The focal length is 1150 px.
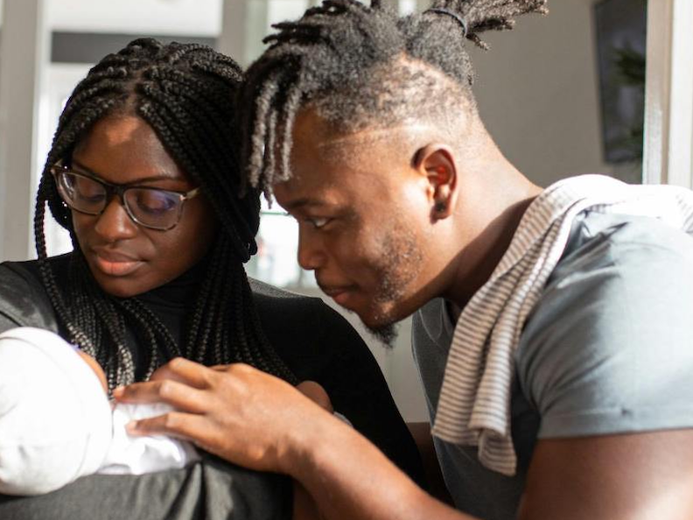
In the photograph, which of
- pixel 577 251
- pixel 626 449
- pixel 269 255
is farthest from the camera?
pixel 269 255

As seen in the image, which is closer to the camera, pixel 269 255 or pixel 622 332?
pixel 622 332

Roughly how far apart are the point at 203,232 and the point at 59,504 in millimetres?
441

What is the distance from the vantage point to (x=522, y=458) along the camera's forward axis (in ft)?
3.60

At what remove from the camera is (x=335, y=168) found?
3.57 feet

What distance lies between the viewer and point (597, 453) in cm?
90

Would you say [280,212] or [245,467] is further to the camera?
[280,212]

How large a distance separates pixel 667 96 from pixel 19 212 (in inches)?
185

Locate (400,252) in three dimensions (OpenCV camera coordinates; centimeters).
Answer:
(5, -1, 111)

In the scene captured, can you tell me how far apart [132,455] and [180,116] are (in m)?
0.42

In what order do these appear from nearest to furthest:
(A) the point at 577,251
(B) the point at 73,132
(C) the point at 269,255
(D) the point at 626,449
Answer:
(D) the point at 626,449 → (A) the point at 577,251 → (B) the point at 73,132 → (C) the point at 269,255

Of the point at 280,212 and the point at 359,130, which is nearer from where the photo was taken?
the point at 359,130

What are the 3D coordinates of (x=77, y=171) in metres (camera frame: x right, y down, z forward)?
(-0.30, -0.10, 1.27)

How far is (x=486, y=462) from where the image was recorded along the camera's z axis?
109cm

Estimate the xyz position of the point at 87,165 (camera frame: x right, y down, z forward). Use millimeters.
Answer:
(-283, -104, 1262)

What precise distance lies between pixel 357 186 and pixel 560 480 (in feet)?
1.12

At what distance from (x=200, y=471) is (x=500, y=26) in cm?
62

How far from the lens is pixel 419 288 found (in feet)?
3.75

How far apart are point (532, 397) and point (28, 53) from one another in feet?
17.6

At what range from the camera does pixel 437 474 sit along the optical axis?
133 cm

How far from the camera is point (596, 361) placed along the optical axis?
36.2 inches

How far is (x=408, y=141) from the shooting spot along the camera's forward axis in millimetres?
1101

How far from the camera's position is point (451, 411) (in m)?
1.11
